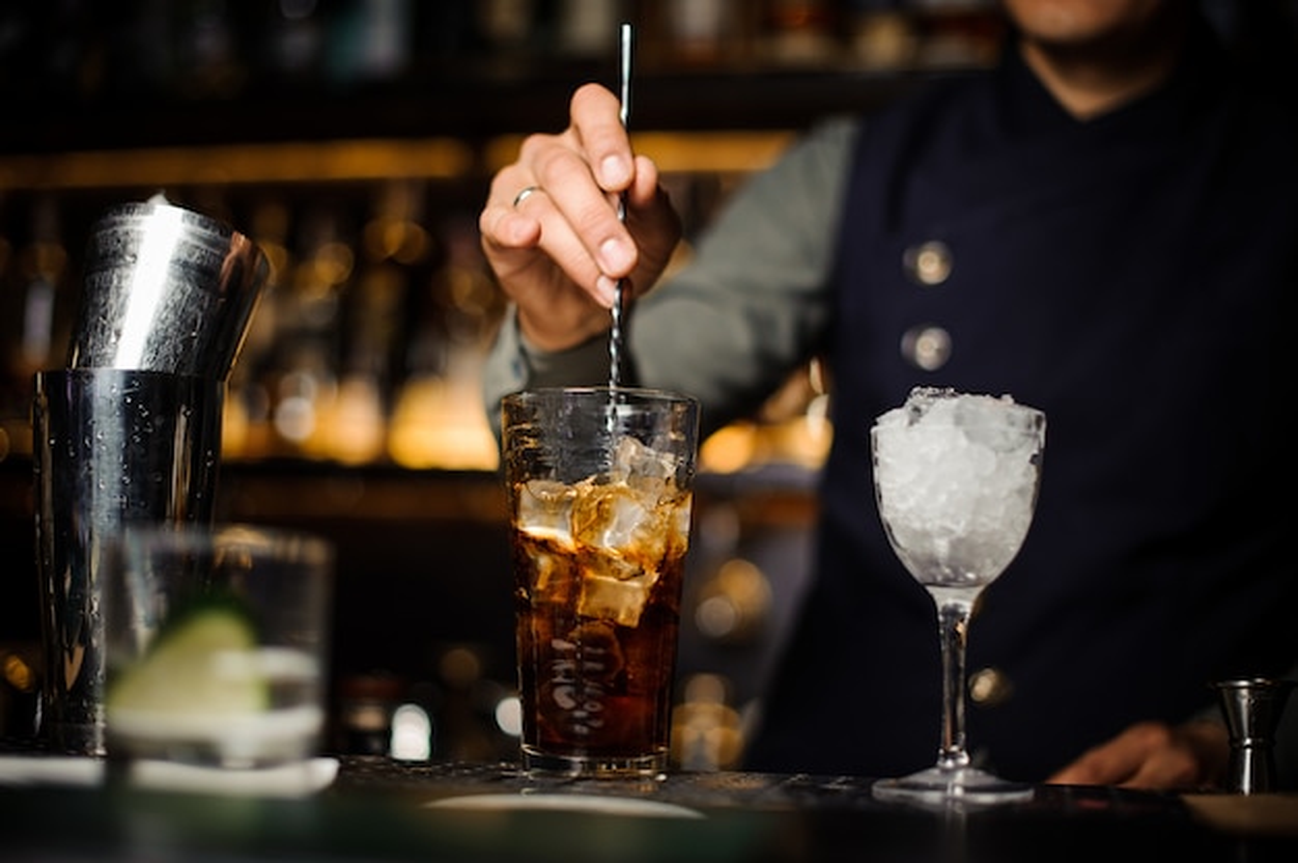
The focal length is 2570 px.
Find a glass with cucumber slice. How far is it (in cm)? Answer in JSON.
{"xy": [216, 646], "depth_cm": 88.2}
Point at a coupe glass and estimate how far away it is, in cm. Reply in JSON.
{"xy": [954, 546], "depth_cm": 102.0}
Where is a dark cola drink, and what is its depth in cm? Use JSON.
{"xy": [598, 602], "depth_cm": 100.7}
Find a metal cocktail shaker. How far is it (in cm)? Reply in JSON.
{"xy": [129, 424], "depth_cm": 104.9}
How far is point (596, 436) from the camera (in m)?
1.01
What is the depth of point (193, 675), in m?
0.89
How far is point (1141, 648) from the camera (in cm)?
154.6
